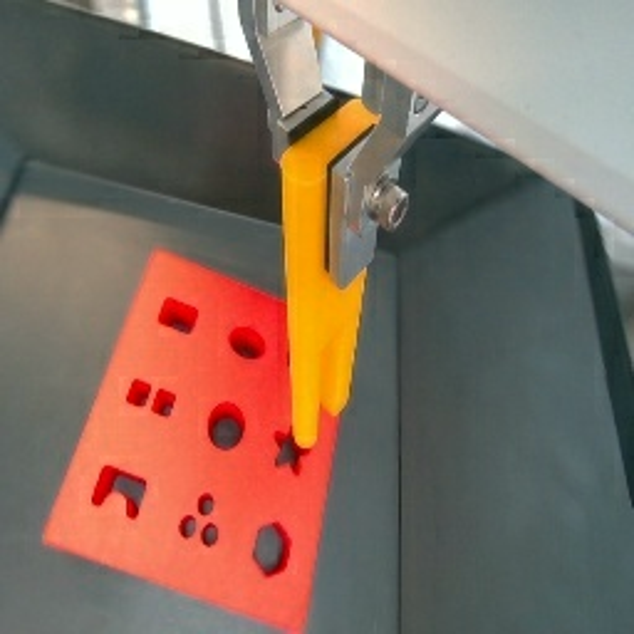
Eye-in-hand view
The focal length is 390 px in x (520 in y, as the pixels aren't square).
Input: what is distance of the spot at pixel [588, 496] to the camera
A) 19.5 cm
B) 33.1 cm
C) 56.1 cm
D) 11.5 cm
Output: B
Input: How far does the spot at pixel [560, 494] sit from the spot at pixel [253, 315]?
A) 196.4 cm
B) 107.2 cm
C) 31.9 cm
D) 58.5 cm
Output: C
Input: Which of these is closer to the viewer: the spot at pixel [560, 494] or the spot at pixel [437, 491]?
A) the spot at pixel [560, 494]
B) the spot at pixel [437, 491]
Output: A
